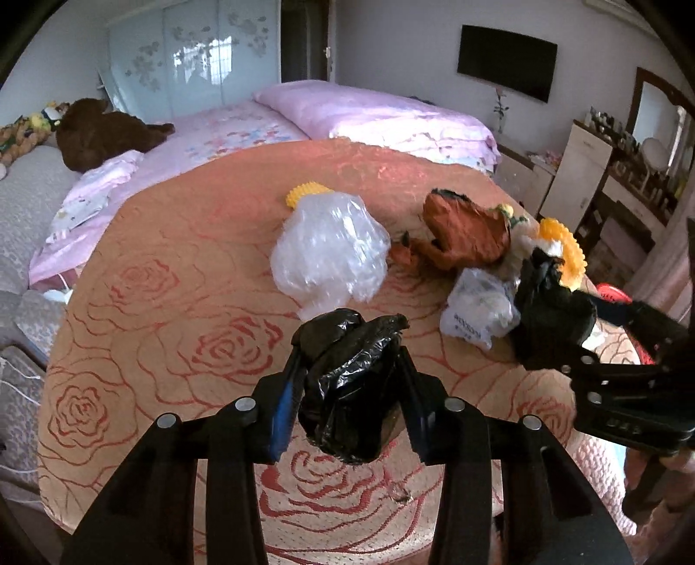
Operator: Judging by depth only, is the point at (550, 425) nearer to the viewer than the point at (206, 272)?
Robot: Yes.
Operator: Quick one: depth of the point at (239, 178), in millimetres?
Robot: Around 333 millimeters.
Operator: The point at (327, 123) or the point at (145, 146): which one is nearer the camera?
Robot: Closer: the point at (327, 123)
Operator: how far apart the point at (239, 178) and the point at (202, 80)
In millimetres, please.
Robot: roughly 3471 millimeters
Operator: Give me the depth of the point at (345, 281). In millimetres, please.
Robot: Somewhere near 157 millimeters.
